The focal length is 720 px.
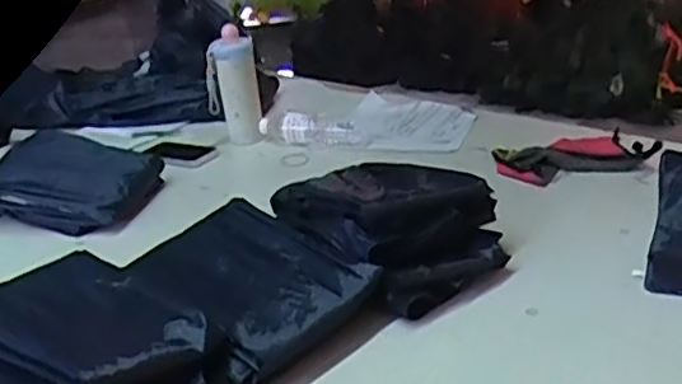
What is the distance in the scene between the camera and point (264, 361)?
0.748 meters

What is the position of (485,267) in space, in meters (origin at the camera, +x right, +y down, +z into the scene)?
(0.179, 0.094, 0.894)

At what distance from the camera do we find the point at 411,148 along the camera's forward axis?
1.374m

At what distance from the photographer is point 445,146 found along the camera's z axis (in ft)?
4.411

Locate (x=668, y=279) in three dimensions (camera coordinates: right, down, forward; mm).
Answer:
(385, 103, 849)

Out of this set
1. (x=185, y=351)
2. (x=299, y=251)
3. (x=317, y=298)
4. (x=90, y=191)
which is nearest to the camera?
(x=185, y=351)

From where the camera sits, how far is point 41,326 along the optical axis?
708mm

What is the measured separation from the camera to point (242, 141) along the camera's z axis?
1465 mm

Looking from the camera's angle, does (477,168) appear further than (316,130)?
No

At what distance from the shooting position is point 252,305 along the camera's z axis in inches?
31.46

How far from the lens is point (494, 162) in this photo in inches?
48.98

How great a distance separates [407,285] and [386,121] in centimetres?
67.0

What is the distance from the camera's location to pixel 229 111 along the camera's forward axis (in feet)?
4.795

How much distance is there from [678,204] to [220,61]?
0.870 m

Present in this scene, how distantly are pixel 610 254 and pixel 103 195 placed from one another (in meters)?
0.787

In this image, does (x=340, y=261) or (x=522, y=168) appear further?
(x=522, y=168)

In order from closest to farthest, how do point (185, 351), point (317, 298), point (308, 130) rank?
1. point (185, 351)
2. point (317, 298)
3. point (308, 130)

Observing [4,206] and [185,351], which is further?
[4,206]

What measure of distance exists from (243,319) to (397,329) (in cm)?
18.4

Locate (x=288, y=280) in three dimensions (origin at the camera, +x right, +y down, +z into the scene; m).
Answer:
(-0.062, 0.103, 0.844)

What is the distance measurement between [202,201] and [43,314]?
0.543m

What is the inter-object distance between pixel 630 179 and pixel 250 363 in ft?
2.255

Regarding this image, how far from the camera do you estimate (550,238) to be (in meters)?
0.970
